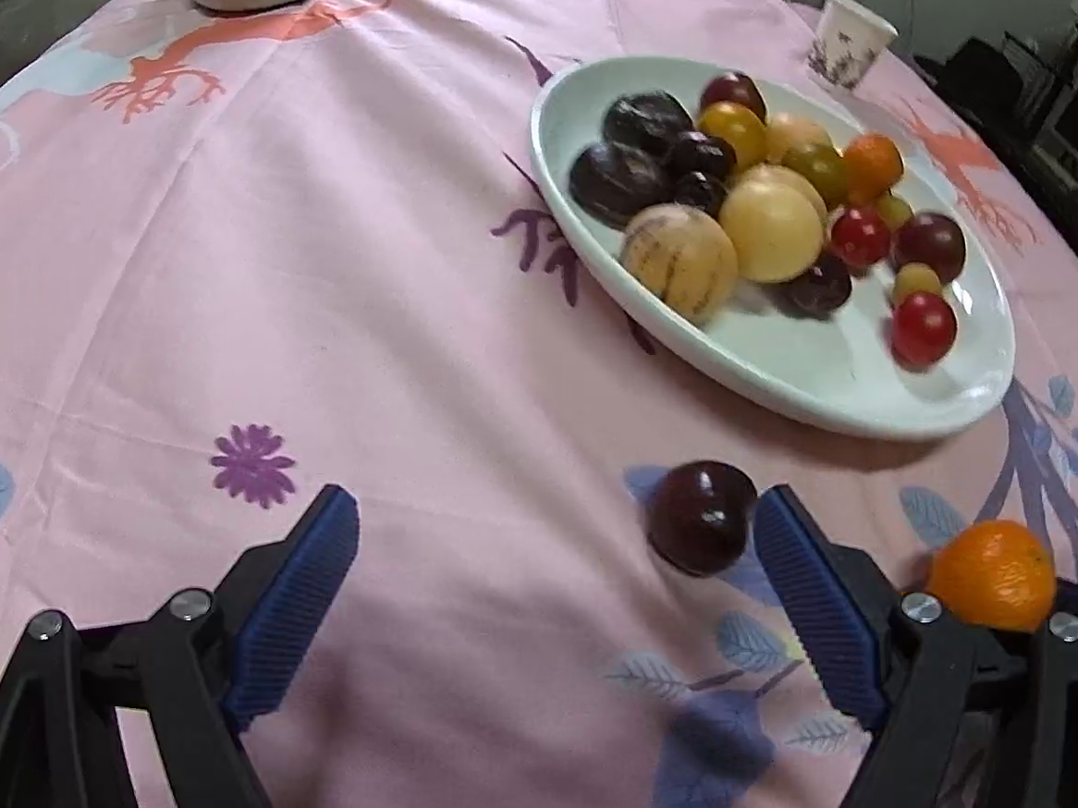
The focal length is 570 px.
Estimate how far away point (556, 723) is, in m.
0.117
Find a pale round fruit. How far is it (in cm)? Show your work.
Location: (679, 255)
Opposite edges: (634, 217), (731, 295)
Size in the image = √((731 - 634)² + (295 - 217)²) = 124 px
Actual size ≈ 4.2 cm
Depth = focal length · actual size / size in the image = 570 · 4.2 / 124 = 19.3 cm
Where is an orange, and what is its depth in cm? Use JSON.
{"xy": [875, 164], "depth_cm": 26.7}
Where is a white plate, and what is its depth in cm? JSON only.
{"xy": [833, 372], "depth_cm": 20.6}
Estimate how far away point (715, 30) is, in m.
0.465
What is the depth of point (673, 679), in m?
0.127
